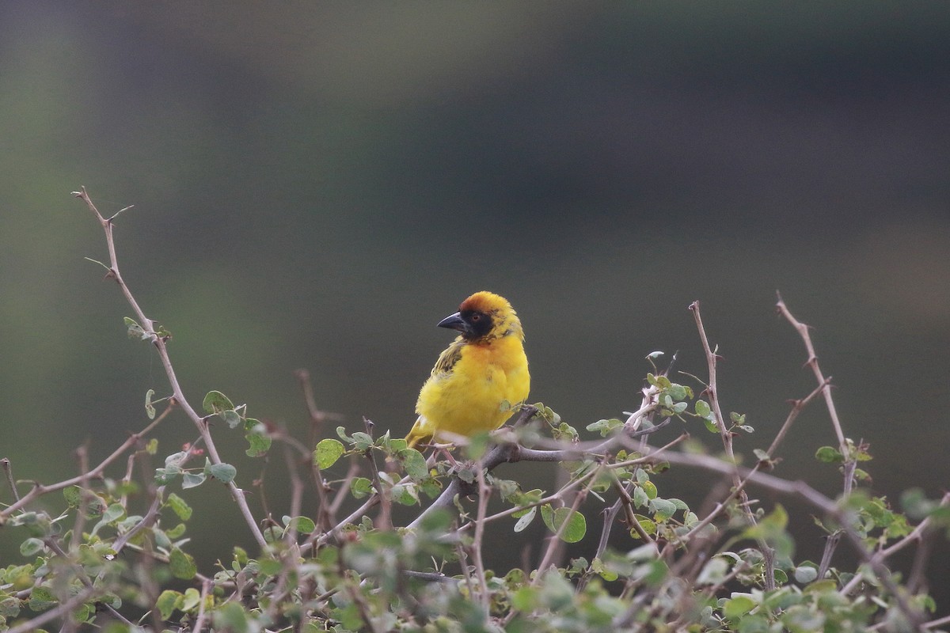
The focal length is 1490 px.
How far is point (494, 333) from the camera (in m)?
1.014
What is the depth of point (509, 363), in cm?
98.2
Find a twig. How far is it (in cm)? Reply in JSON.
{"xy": [167, 366], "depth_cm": 67.6}
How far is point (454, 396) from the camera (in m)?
0.964
